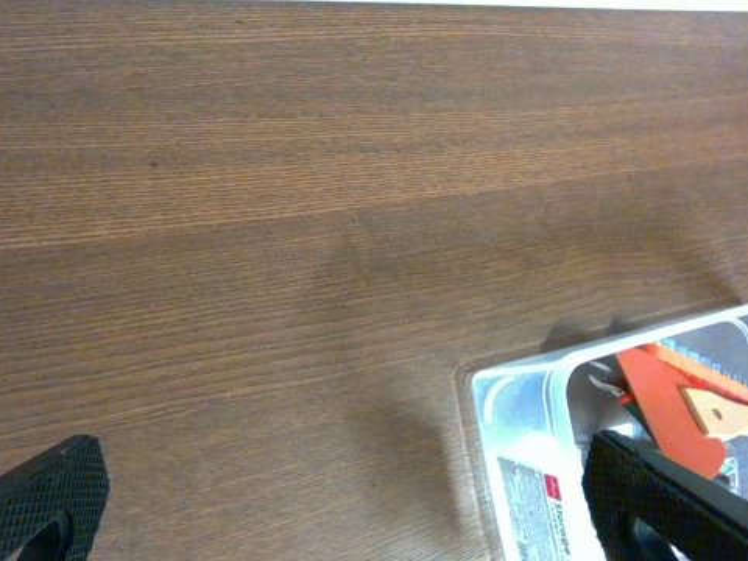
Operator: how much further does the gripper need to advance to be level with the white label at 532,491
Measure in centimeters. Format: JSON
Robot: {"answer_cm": 13.0}
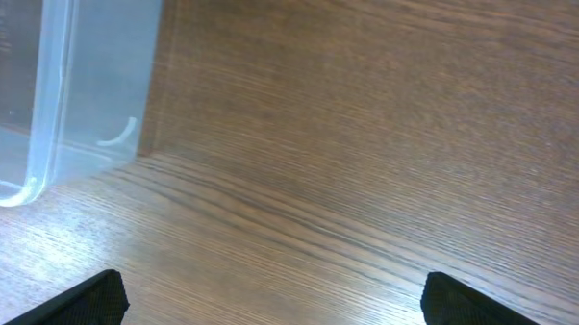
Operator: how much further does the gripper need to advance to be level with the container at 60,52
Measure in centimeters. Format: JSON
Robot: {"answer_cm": 7.5}
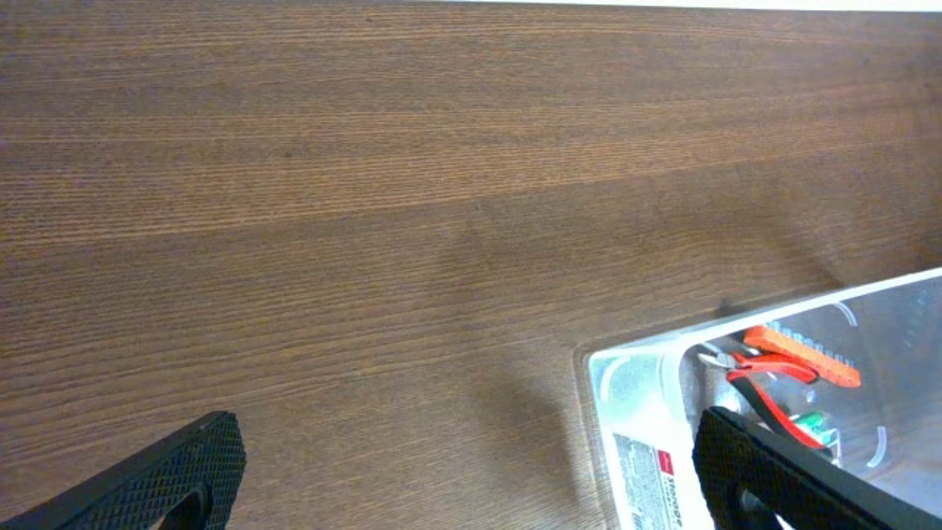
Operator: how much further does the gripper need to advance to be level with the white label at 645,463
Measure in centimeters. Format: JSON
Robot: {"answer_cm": 13.0}
